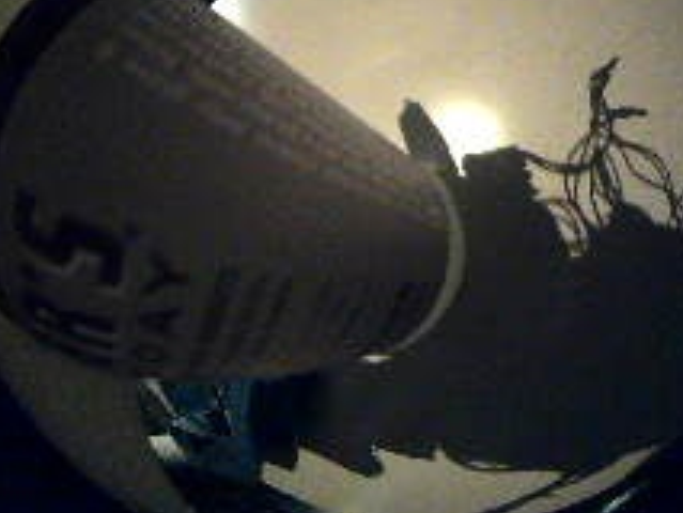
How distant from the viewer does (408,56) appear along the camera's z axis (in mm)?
97

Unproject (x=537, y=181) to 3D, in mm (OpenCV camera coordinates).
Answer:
(80, -23, 78)

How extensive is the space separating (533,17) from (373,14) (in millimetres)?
108

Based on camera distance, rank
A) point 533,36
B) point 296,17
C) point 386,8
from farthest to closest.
point 296,17 → point 386,8 → point 533,36

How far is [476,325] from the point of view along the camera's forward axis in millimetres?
102

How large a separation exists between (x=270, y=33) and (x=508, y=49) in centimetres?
22.7

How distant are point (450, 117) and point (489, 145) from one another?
2.4 centimetres

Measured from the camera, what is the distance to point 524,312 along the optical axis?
0.090 m

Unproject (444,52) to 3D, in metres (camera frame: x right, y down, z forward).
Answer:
(0.054, -0.101, 0.086)

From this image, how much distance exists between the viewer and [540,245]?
8.2 cm

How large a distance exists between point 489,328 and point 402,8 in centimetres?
19.0

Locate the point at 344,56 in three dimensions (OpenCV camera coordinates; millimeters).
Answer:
(-2, -129, 121)

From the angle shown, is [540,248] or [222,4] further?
[222,4]

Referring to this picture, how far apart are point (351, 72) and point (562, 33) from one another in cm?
12.9

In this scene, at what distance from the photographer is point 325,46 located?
130 mm

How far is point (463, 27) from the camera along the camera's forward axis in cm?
7.6

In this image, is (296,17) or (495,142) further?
(296,17)

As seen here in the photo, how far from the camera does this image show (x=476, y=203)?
0.093m

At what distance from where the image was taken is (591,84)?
5.1cm

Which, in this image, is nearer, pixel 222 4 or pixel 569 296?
pixel 569 296

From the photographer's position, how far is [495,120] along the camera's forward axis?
0.267 ft

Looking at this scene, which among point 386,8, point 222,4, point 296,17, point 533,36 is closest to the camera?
point 533,36

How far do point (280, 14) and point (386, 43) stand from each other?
161 mm
